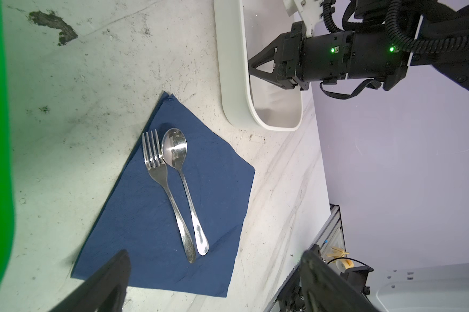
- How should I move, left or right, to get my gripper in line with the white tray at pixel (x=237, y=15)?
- right
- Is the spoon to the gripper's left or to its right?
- left
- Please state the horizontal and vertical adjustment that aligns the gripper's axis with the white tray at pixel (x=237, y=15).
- right by 30 mm / up by 138 mm
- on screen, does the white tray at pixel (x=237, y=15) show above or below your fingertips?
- above
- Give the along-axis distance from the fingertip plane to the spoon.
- 139 mm
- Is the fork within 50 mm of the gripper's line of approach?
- no
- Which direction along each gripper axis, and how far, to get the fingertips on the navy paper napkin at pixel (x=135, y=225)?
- left by 87 mm / down by 61 mm / forward by 84 mm
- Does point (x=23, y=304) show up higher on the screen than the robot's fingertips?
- no
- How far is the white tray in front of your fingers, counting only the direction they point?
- 229 mm
